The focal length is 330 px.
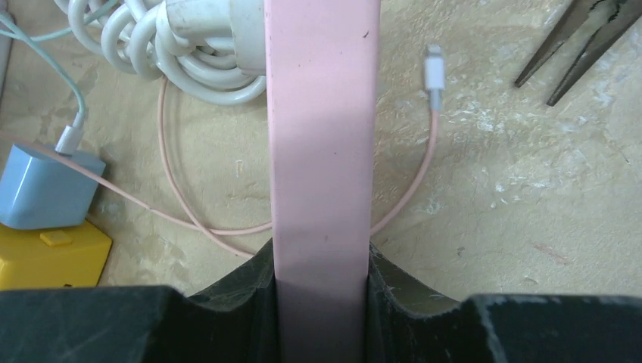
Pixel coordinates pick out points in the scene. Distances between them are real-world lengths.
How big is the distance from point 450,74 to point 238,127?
0.115 m

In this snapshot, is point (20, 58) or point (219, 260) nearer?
point (219, 260)

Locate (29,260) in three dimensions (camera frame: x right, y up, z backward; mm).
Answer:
(-158, -39, -172)

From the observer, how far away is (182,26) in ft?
0.299

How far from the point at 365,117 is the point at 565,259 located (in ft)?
0.387

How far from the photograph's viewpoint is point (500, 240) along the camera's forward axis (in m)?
0.147

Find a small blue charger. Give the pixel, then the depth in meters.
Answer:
(45, 189), 0.179 meters

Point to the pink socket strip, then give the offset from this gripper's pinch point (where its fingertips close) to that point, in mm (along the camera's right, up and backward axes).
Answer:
(321, 136), offset (0, 39, 64)

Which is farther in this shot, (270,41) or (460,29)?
(460,29)

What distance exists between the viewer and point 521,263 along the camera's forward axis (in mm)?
144

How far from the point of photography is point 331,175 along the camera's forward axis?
0.087 m

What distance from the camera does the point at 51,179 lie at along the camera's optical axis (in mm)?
180

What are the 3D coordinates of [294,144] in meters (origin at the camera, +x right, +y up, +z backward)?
(-0.008, 0.010, -0.084)

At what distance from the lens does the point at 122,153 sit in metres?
0.214

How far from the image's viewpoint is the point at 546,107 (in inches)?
5.51

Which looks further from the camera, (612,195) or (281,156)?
(612,195)

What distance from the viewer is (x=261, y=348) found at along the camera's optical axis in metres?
0.084

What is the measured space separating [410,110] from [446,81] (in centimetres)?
2.0

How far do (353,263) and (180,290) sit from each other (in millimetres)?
152
